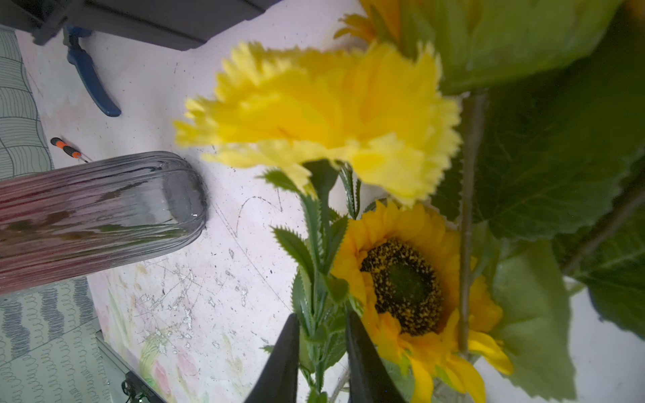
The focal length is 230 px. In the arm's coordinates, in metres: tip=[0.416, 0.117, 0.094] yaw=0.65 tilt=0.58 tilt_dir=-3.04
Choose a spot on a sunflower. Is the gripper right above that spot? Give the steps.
Sunflower: pixel (397, 258)
Going straight down, the gripper lands at: (373, 254)
Gap right in the picture: about 0.022 m
Gap up in the picture: about 0.014 m
Picture right, in the arm's axes = (cos(yaw), sin(yaw)) = (cos(0.65), sin(0.65)) = (0.796, 0.605)
Picture up, in the arm's axes = (-sin(yaw), cos(yaw)) = (-0.605, 0.796)
Move = gap right * picture right + gap up * picture up = 0.022 * (0.796, 0.605) + 0.014 * (-0.605, 0.796) = (0.009, 0.024) m
New position = tip + move = (0.416, 0.117) + (0.009, 0.024) = (0.425, 0.141) m
Distance to move = sqrt(0.009^2 + 0.024^2) = 0.026 m
Lined up (within 0.02 m)? 0.026 >= 0.02, so no
